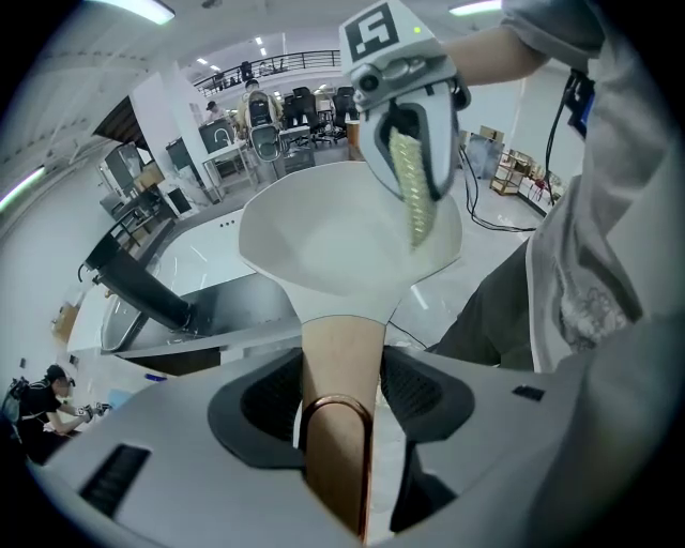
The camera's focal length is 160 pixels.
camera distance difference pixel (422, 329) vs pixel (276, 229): 74.8 centimeters
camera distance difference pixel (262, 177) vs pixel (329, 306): 236.9 centimeters
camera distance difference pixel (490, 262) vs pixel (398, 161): 113.5 centimeters
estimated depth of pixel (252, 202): 23.3 centimeters
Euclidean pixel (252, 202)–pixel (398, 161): 23.0 centimeters
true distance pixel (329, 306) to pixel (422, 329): 113.4 centimeters
